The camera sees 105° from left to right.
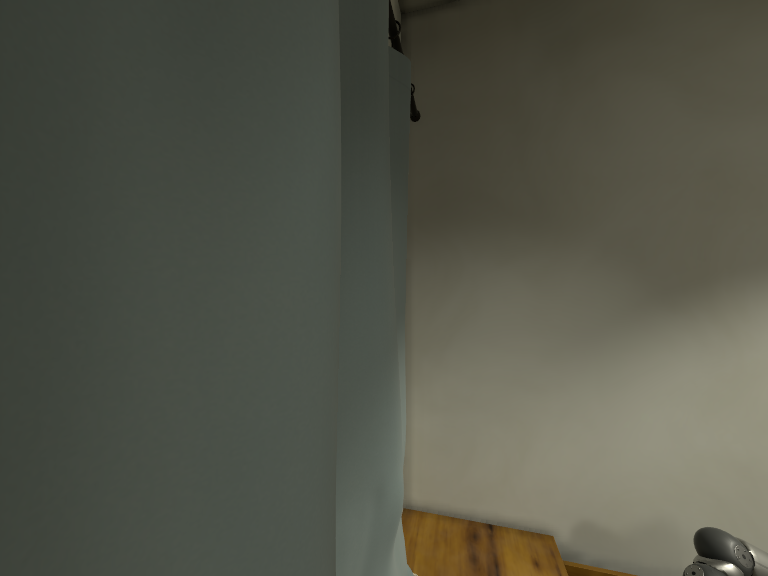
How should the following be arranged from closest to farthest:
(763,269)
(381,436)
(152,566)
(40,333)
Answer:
1. (40,333)
2. (152,566)
3. (381,436)
4. (763,269)

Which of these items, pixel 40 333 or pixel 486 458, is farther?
pixel 486 458

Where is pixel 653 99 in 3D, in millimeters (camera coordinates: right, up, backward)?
(827, 578, -905)

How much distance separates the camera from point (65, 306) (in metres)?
0.14

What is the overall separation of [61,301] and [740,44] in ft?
5.09

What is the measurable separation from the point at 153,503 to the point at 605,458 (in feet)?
3.97

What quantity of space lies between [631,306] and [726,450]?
477mm

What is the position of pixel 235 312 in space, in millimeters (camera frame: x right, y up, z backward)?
(-97, -16, -194)

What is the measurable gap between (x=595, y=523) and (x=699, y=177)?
1.11m

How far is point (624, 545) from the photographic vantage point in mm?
922

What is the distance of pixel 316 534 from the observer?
0.23m

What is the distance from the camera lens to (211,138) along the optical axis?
0.616 feet

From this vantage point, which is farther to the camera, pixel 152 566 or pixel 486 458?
pixel 486 458

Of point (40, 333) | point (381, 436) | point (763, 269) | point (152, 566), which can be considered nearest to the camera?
point (40, 333)

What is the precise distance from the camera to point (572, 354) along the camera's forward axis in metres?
0.96

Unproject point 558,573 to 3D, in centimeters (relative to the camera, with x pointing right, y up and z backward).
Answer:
(49.7, -81.4, -84.0)

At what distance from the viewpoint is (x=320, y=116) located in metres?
0.23

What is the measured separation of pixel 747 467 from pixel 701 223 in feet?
2.34

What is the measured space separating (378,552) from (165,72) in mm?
682

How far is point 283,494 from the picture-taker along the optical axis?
0.21 m

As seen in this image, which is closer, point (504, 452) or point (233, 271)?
point (233, 271)

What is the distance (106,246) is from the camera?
0.15 meters

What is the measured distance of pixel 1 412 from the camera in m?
0.11
